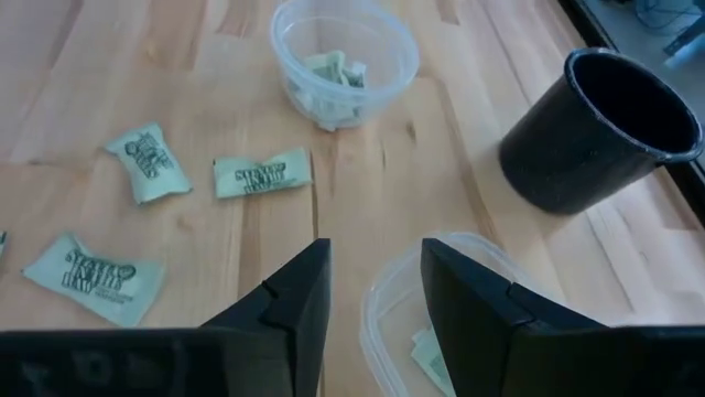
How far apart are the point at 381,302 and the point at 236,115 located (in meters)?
0.164

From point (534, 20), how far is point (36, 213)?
53.6cm

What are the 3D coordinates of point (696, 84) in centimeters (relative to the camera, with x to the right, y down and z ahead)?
(242.2, -78.4, 248.6)

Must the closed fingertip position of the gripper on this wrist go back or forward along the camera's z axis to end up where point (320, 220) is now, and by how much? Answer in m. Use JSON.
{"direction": "forward", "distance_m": 0.122}

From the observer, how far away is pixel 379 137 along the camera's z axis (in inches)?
11.07

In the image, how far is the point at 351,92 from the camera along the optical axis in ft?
0.737

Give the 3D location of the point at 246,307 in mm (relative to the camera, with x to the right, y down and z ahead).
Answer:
(-19, 20, 65)

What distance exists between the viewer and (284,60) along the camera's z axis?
22.5 cm

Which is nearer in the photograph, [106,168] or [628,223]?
[106,168]

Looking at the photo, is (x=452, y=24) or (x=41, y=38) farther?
(x=452, y=24)

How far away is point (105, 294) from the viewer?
178mm

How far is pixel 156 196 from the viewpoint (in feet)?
0.669

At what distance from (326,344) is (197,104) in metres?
0.184

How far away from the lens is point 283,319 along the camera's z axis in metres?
0.061

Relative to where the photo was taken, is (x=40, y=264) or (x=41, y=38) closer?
(x=40, y=264)

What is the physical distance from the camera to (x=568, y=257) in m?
0.267

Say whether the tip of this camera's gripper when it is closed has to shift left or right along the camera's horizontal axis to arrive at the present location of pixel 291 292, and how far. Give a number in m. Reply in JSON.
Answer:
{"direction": "left", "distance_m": 0.022}

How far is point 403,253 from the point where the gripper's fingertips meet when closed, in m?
0.128

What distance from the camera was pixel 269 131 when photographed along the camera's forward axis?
0.842 ft

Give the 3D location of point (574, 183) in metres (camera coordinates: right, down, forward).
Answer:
(0.160, -0.009, 0.254)

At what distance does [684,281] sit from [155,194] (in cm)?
39.2

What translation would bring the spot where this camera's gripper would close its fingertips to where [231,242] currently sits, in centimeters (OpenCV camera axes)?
(-8.0, 0.8, 10.0)

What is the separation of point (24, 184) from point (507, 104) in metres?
0.374

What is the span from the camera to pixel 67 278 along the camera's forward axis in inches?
6.97

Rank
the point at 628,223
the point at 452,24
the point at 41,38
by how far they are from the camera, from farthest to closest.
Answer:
the point at 452,24 → the point at 628,223 → the point at 41,38

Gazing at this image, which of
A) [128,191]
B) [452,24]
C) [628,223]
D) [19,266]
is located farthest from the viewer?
[452,24]

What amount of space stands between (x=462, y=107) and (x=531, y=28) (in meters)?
0.212
